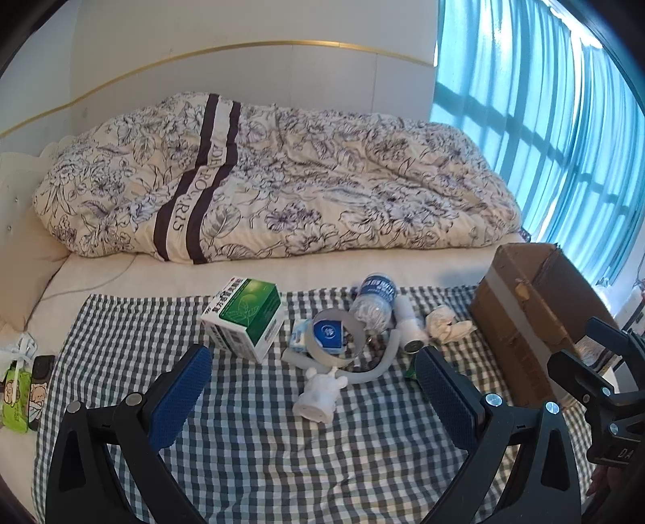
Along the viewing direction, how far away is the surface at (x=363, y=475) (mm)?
211 mm

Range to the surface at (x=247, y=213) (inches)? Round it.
20 in

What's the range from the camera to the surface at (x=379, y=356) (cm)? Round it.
33 cm

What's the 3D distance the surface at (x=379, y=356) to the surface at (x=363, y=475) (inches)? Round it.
7 in

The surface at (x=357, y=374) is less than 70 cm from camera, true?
yep

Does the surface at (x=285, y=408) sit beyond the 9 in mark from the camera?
yep

